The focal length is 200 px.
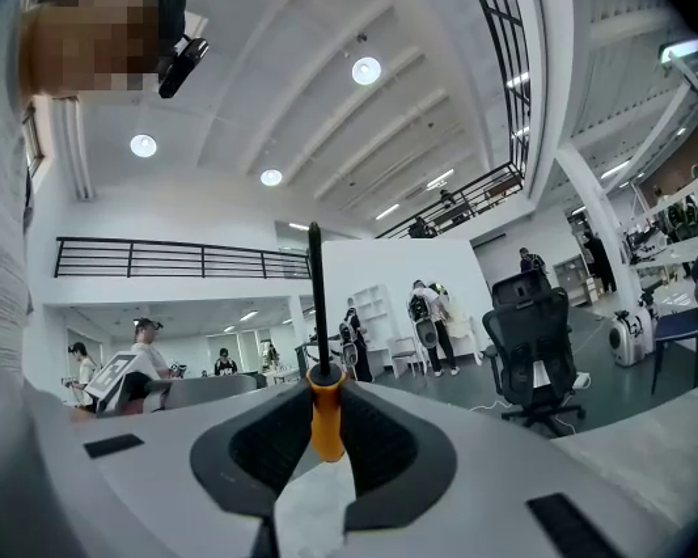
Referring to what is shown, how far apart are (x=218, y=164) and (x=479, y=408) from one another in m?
6.94

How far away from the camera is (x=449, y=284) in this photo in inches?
138.05

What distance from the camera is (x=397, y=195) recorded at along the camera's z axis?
6813 millimetres

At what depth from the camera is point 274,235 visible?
16.958 ft

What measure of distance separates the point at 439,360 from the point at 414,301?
110.5 cm

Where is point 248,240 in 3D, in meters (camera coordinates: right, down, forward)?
(-2.517, -0.994, 4.524)

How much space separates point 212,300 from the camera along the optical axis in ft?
11.29

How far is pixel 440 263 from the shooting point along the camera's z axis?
3.64m

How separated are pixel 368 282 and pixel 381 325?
0.98m

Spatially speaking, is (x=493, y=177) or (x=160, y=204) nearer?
(x=160, y=204)

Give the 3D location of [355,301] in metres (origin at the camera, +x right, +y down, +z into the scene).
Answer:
(0.154, 0.523, 4.480)

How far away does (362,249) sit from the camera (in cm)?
457.8

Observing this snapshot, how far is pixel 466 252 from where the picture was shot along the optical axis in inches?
134.24

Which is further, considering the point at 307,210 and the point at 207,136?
the point at 307,210

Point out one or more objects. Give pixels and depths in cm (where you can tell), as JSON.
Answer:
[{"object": "office chair", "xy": [537, 341]}, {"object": "orange-handled screwdriver", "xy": [325, 414], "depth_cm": 9.8}]

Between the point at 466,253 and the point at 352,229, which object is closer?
the point at 466,253

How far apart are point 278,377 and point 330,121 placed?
6.45 metres

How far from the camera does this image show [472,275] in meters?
3.31
